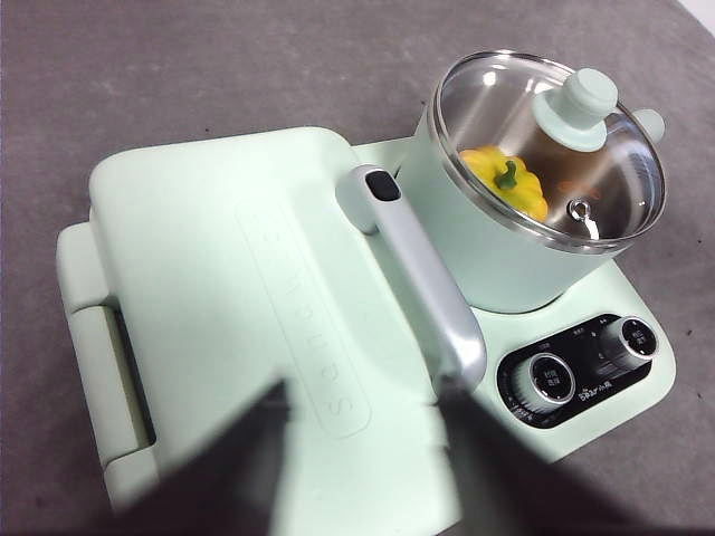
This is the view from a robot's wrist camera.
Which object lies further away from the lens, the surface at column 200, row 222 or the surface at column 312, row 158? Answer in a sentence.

As for the surface at column 200, row 222 and the surface at column 312, row 158, the farther away is the surface at column 312, row 158.

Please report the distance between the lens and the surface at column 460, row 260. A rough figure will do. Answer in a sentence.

As far as I can tell, the surface at column 460, row 260 is 31 cm from the camera.

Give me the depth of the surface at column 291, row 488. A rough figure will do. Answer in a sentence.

The z-distance from the camera to the surface at column 291, row 488 is 23 cm.

